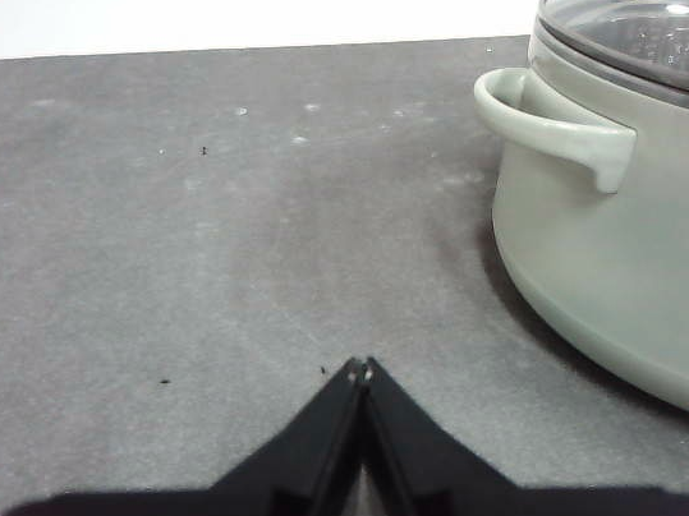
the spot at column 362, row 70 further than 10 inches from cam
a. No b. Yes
b
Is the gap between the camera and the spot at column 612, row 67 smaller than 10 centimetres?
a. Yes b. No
b
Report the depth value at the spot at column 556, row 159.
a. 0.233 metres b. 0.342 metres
a
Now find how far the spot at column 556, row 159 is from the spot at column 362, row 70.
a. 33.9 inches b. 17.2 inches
b
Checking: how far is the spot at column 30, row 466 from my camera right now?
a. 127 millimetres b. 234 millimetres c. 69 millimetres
b
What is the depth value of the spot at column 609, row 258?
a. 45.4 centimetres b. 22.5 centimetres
b
